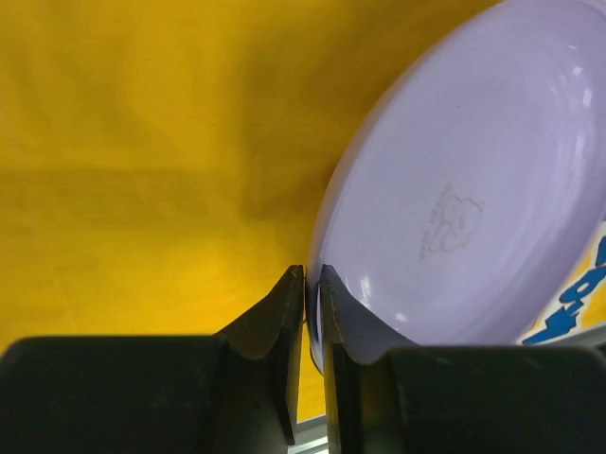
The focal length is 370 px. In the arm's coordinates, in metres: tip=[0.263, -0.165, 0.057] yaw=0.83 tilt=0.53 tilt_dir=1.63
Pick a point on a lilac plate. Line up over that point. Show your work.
Lilac plate: at (464, 203)
Spot straight below the gripper: (310, 275)
Offset right in the image ~ 0.097 m
Offset up in the image ~ 0.005 m
Image right, in the arm's axes = (cos(yaw), sin(yaw)) = (cos(0.83), sin(0.83)) = (0.675, 0.738)
Image up, in the arm's axes = (-sin(yaw), cos(yaw)) = (-0.738, 0.675)
Move = offset right * image right + offset up * image up = 0.097 * (0.675, 0.738) + 0.005 * (-0.738, 0.675) = (0.062, 0.075) m
Target = tip + move = (0.263, -0.165) + (0.062, 0.075) = (0.325, -0.090) m
Distance to move = sqrt(0.062**2 + 0.075**2) = 0.097 m
Already lined up (within 0.02 m)? 0.097 >= 0.02, so no
